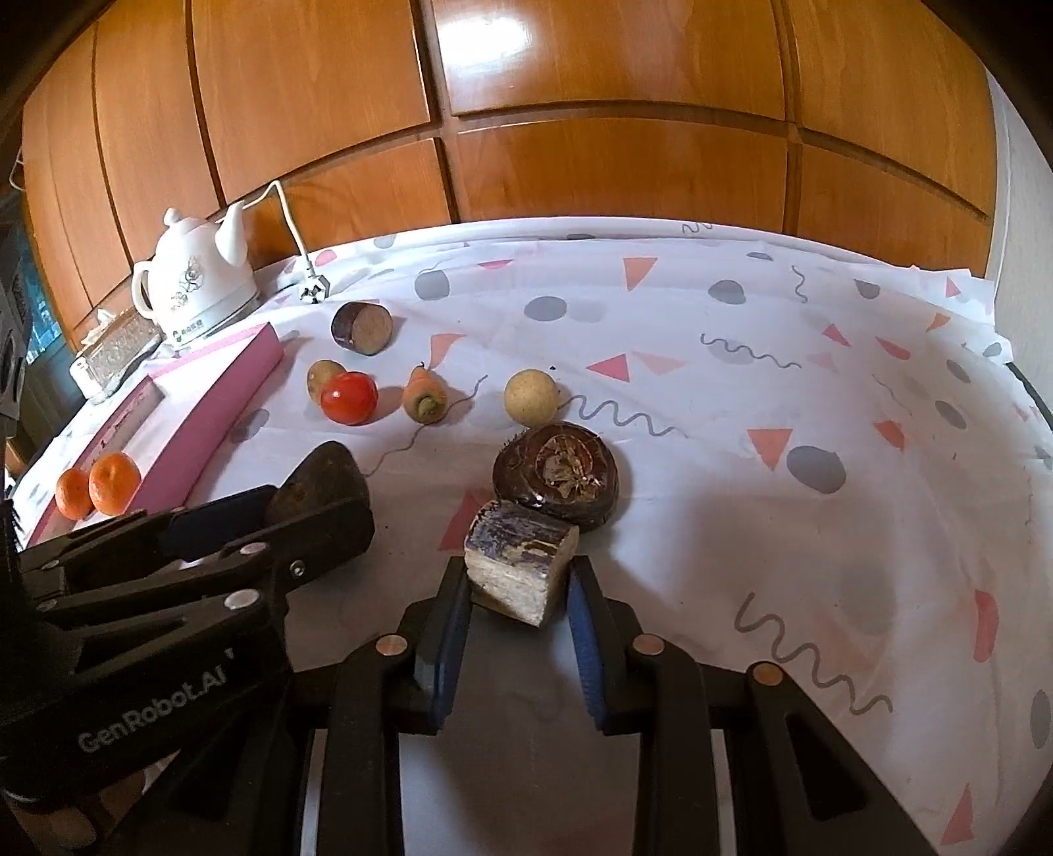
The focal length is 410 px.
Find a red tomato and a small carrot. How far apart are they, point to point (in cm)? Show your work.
Red tomato: pixel (349, 396), depth ≈ 19.0 cm
Small carrot: pixel (426, 400), depth ≈ 18.3 cm
Difference in the image plane ≈ 4.3 cm
Depth difference = 19.0 - 18.3 = 0.7 cm
Straight-line distance = √(difference in the image plane² + depth difference²) = √(4.3² + 0.7²) = 4.4 cm
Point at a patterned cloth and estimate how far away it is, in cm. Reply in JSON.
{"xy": [821, 429], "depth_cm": 15.9}
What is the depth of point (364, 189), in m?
0.390
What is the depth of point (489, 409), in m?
0.196
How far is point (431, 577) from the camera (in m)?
0.131
